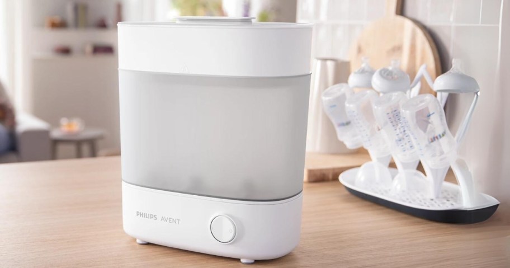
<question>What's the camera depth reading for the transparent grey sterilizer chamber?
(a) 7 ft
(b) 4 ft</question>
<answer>(b) 4 ft</answer>
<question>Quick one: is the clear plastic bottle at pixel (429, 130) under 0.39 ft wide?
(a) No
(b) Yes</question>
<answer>(b) Yes</answer>
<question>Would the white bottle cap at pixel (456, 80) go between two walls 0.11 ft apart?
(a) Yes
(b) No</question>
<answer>(b) No</answer>
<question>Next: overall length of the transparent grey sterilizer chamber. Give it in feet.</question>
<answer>1 ft.</answer>
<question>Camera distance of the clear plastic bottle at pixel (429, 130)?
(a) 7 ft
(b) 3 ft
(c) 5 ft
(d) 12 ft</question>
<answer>(c) 5 ft</answer>
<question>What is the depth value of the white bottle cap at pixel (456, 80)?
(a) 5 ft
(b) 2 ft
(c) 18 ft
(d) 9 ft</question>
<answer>(a) 5 ft</answer>
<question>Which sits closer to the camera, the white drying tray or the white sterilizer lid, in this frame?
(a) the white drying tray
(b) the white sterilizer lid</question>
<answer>(b) the white sterilizer lid</answer>
